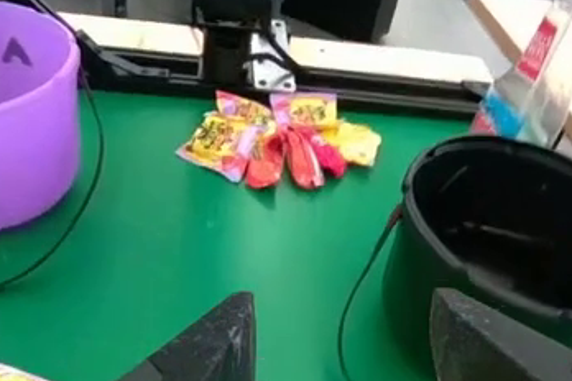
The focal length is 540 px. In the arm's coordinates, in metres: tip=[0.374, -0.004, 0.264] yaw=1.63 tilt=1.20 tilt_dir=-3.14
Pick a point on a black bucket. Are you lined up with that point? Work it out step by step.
Black bucket: at (523, 234)
Where the gripper would land if lowered vertically: below the picture
Offset right in the picture ≈ 0.218 m
Offset up in the picture ≈ 0.270 m
Picture right, in the arm's axes = (cos(yaw), sin(yaw)) = (cos(1.63), sin(1.63)) = (-0.059, 0.998)
Picture up, in the arm's axes = (-sin(yaw), cos(yaw)) = (-0.998, -0.059)
Move = offset right × picture right + offset up × picture up = 0.218 × (-0.059, 0.998) + 0.270 × (-0.998, -0.059) = (-0.282, 0.202) m
Goal = tip + move = (0.374, -0.004) + (-0.282, 0.202) = (0.092, 0.198) m
Distance to move = √((-0.282)² + 0.202²) = 0.347 m
Lined up (within 0.02 m)? 0.347 ≥ 0.02, so no
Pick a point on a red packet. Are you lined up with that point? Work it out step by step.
Red packet: at (303, 163)
Where the gripper would land if lowered vertically: below the picture
Offset right in the picture ≈ 0.035 m
Offset up in the picture ≈ 0.387 m
Picture right, in the arm's axes = (cos(yaw), sin(yaw)) = (cos(1.63), sin(1.63)) = (-0.059, 0.998)
Picture up, in the arm's axes = (-sin(yaw), cos(yaw)) = (-0.998, -0.059)
Move = offset right × picture right + offset up × picture up = 0.035 × (-0.059, 0.998) + 0.387 × (-0.998, -0.059) = (-0.388, 0.012) m
Goal = tip + move = (0.374, -0.004) + (-0.388, 0.012) = (-0.014, 0.008) m
Distance to move = √((-0.388)² + 0.012²) = 0.388 m
Lined up (within 0.02 m)? 0.388 ≥ 0.02, so no
